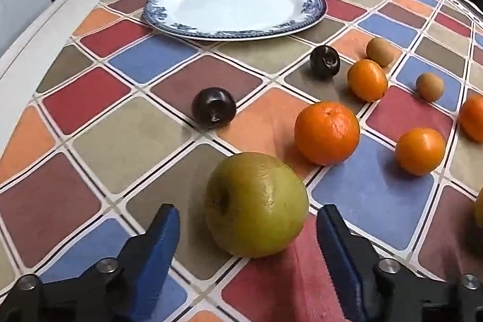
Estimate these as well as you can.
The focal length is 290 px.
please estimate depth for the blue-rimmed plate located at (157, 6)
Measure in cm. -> Somewhere near 31 centimetres.
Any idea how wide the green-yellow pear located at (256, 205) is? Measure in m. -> 0.05 metres or so.
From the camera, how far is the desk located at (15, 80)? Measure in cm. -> Around 24 centimetres.
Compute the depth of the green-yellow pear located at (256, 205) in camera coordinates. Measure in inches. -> I'd estimate 4 inches.
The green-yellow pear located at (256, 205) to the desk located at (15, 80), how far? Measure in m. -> Approximately 0.30 metres.
